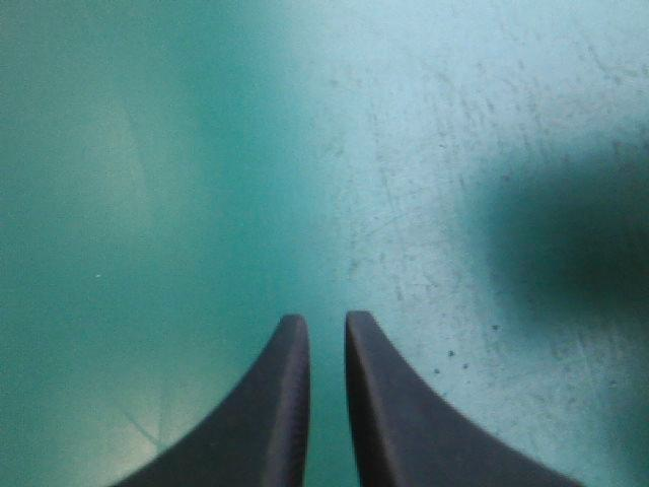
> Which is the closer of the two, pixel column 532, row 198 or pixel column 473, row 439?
Pixel column 473, row 439
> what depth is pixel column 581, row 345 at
About 29.3 cm
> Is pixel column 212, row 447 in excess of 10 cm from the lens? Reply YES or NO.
NO
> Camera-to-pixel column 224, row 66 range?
About 37.2 cm
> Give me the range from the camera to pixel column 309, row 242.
About 32.7 cm
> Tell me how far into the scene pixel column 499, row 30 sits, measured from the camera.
About 35.7 cm
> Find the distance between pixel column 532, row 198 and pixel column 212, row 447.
About 29.7 cm
